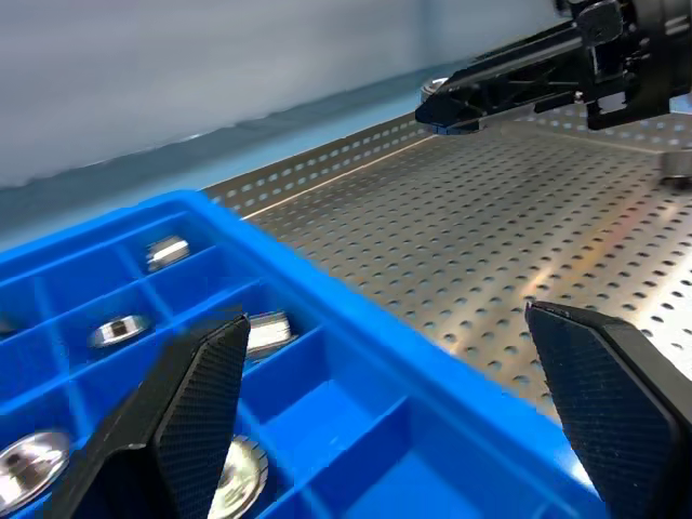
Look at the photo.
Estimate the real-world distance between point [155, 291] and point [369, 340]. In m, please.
My estimate is 0.147 m.
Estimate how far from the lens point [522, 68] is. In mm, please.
Around 170 mm.
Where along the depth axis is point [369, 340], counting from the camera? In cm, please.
Maybe 17.1 cm.
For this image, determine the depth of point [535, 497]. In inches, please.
Maybe 4.9 in.
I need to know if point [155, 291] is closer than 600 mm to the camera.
yes
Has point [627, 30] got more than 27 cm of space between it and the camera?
no
